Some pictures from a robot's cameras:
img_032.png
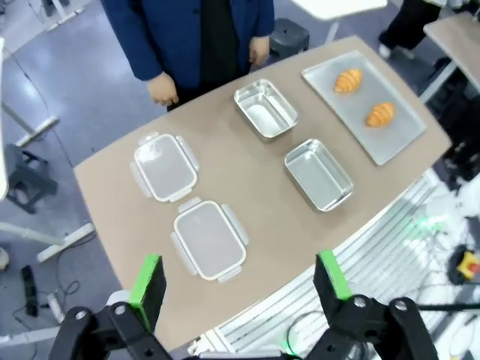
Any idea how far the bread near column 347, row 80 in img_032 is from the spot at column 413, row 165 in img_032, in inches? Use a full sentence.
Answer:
distance from the bread near column 347, row 80 in img_032 to the spot at column 413, row 165 in img_032 is roughly 14.2 in
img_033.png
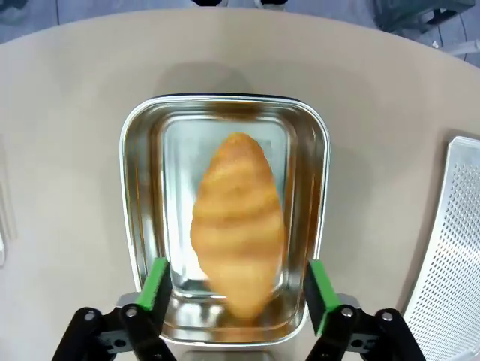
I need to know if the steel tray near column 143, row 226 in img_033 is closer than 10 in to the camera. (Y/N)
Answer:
Y
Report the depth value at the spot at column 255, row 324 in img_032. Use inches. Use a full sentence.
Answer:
As far as I can tell, the spot at column 255, row 324 in img_032 is 29.0 in from the camera.
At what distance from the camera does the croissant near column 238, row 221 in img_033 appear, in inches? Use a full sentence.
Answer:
The distance from the camera to the croissant near column 238, row 221 in img_033 is 6.9 in.
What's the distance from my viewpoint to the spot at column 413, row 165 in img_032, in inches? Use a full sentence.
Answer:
The distance from the camera to the spot at column 413, row 165 in img_032 is 30.6 in.
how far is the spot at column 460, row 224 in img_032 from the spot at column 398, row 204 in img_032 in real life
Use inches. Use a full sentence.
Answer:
The distance separating the spot at column 398, row 204 in img_032 and the spot at column 460, row 224 in img_032 is roughly 10.4 in.
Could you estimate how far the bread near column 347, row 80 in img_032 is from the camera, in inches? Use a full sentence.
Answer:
Along the camera's viewing axis, the bread near column 347, row 80 in img_032 is 32.5 in out.
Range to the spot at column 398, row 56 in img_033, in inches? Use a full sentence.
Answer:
The camera's distance to the spot at column 398, row 56 in img_033 comes out to 7.5 in.
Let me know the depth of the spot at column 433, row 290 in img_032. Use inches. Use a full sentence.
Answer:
The camera's distance to the spot at column 433, row 290 in img_032 comes out to 30.3 in.
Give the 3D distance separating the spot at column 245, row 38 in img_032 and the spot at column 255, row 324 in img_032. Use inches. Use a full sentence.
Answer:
Measured in 3D, the distance from the spot at column 245, row 38 in img_032 to the spot at column 255, row 324 in img_032 is 35.8 in.
